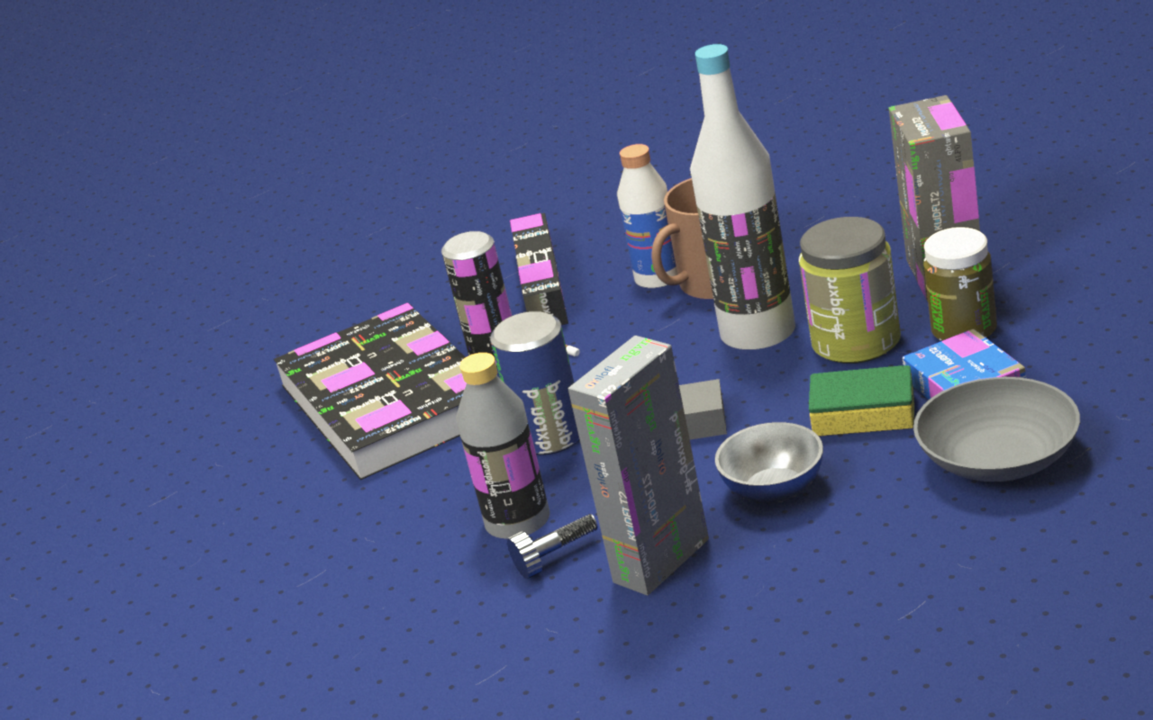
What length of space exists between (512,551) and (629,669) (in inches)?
6.92

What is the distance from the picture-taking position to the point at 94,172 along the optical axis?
8.436 ft

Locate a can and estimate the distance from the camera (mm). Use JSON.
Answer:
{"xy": [476, 288], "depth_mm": 1863}

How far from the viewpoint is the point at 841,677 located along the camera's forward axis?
4.663ft

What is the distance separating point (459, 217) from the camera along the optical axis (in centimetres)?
222.9

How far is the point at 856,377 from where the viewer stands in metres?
1.711

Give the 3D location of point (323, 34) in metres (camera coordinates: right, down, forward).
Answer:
(-0.386, -0.497, 2.867)

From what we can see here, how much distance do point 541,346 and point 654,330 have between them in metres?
0.245

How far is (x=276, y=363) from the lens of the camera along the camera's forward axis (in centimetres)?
201.1

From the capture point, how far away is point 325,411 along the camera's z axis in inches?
72.36

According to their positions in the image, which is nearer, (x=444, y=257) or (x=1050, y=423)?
(x=1050, y=423)

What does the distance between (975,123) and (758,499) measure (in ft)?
2.492

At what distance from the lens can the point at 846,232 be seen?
1.765 m

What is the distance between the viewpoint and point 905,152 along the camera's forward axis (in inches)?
71.00

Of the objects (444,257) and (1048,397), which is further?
(444,257)

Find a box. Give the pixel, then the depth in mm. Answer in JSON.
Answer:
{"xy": [640, 463], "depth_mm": 1502}

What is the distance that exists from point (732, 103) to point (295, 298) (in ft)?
2.062

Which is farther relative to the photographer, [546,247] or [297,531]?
[546,247]

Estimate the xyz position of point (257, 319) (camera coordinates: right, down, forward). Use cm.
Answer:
(-35.8, -4.6, 210.7)
